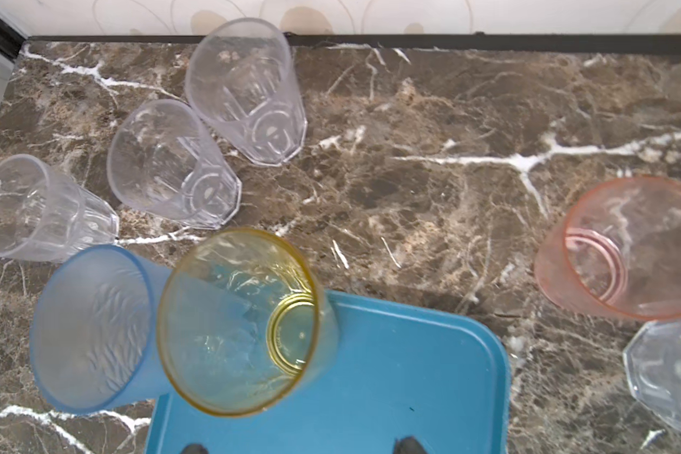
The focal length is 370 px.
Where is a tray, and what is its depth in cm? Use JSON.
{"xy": [419, 374], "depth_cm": 27.4}
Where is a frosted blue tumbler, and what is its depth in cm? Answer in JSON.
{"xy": [80, 365], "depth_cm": 21.1}
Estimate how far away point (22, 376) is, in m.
0.375
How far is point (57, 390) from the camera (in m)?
0.193
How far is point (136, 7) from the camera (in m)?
0.417
